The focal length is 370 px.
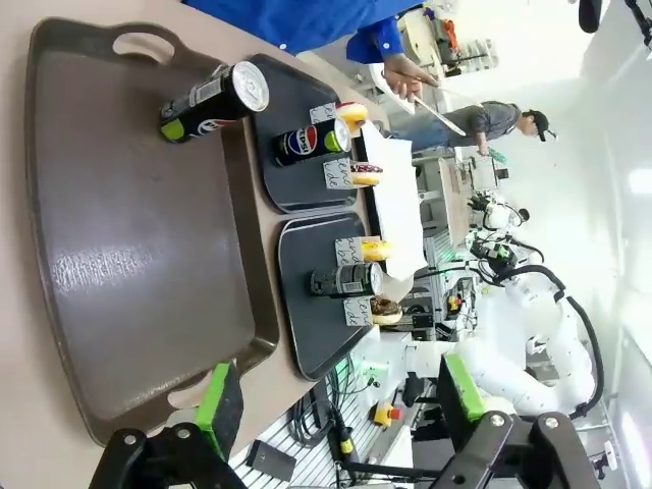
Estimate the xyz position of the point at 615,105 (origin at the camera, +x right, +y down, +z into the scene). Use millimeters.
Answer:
(2870, -1427, 2640)

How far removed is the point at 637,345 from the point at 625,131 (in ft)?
7.259

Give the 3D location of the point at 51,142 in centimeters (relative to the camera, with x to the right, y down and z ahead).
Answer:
(-23.9, -9.4, 24.9)

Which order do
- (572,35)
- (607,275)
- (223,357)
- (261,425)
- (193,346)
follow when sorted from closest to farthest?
(193,346), (223,357), (261,425), (572,35), (607,275)

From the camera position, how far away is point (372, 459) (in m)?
1.198

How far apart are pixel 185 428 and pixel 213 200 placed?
0.358 meters

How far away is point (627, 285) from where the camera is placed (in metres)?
2.998

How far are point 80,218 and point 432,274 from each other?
2.868m

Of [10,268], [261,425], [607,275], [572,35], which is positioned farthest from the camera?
[607,275]

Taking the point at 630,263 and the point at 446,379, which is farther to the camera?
the point at 630,263

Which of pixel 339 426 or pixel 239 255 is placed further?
pixel 339 426

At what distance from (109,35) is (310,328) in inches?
19.61

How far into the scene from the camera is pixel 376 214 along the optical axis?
0.852 meters

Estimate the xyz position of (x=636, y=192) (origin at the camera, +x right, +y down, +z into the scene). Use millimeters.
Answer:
(3030, -562, 2659)

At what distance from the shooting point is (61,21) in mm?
227

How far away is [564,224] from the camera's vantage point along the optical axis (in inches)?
129.98

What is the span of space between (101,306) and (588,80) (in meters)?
4.209

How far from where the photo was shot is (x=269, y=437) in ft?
2.255

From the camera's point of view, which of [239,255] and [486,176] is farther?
[486,176]

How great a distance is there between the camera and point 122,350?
0.980 feet

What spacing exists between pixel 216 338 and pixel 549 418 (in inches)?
15.16

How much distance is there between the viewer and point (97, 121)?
29.2 cm

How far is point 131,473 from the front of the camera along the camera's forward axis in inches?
3.18
